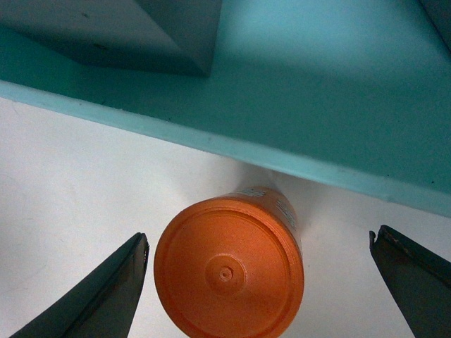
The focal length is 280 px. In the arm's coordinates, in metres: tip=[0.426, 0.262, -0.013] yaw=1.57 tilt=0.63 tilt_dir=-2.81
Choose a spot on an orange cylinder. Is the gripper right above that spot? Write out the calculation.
Orange cylinder: pixel (229, 270)
Going straight down, the gripper lands at: (248, 235)
Offset right in the picture ≈ -0.004 m
Offset up in the picture ≈ -0.009 m
Picture right, in the arm's axes = (cos(yaw), sin(yaw)) = (cos(1.57), sin(1.57)) = (0.001, 1.000)
Picture up, in the arm's axes = (-sin(yaw), cos(yaw)) = (-1.000, 0.001)
Move = offset right × picture right + offset up × picture up = -0.004 × (0.001, 1.000) + (-0.009) × (-1.000, 0.001) = (0.009, -0.004) m
Goal = tip + move = (0.426, 0.262) + (0.009, -0.004) = (0.435, 0.258) m
Length of the move = √(0.009² + (-0.004)²) = 0.010 m
Lined up (within 0.02 m)? 0.010 < 0.02, so yes
